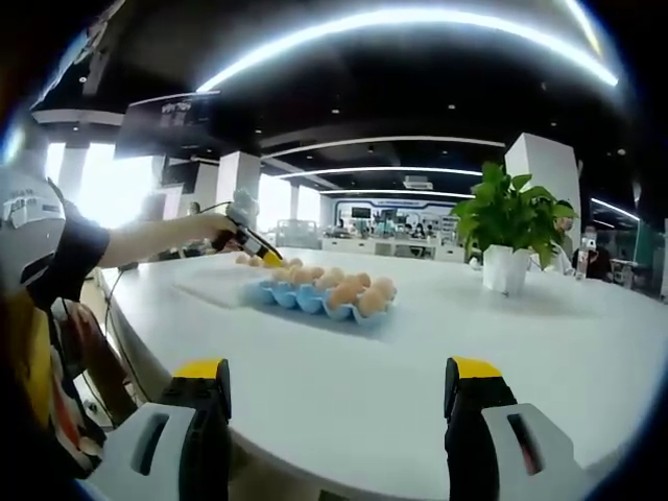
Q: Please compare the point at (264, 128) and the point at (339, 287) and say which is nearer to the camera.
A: The point at (339, 287).
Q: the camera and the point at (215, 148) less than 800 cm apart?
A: Yep.
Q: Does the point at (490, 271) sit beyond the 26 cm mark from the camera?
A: Yep.
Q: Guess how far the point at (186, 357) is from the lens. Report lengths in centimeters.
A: 17.8 cm.
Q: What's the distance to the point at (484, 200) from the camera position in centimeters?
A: 46.0 cm.
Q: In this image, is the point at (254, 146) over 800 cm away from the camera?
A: Nope.
